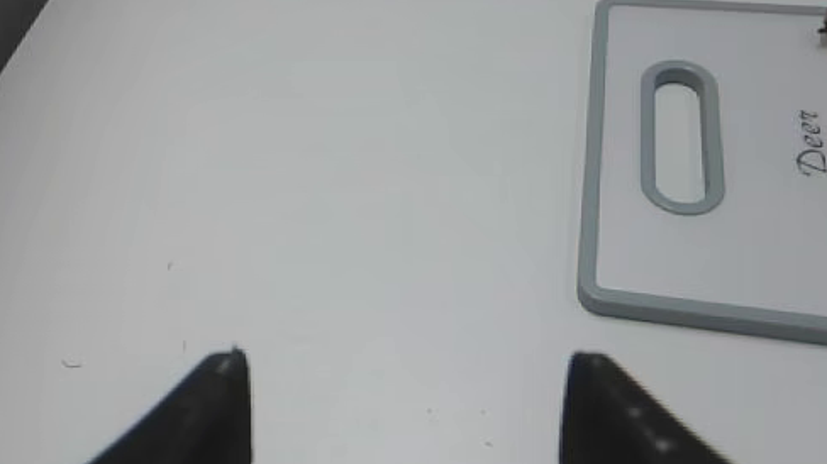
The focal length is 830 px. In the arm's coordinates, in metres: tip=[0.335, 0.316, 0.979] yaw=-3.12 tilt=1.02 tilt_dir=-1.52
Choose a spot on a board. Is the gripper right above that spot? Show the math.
Board: at (758, 307)
Going straight down, the gripper lands: below the picture
Error right in the picture ~ 0.152 m
Error up in the picture ~ 0.143 m
Picture right, in the arm's axes = (cos(yaw), sin(yaw)) = (cos(-3.12), sin(-3.12)) = (-1.000, -0.022)
Picture up, in the arm's axes = (-sin(yaw), cos(yaw)) = (0.022, -1.000)
Move = error right * picture right + error up * picture up = 0.152 * (-1.000, -0.022) + 0.143 * (0.022, -1.000) = (-0.149, -0.146) m
Target = tip + move = (0.335, 0.316) + (-0.149, -0.146) = (0.186, 0.170) m
Distance to move = sqrt((-0.149)**2 + (-0.146)**2) = 0.209 m
Lined up (within 0.02 m)? 0.209 >= 0.02, so no
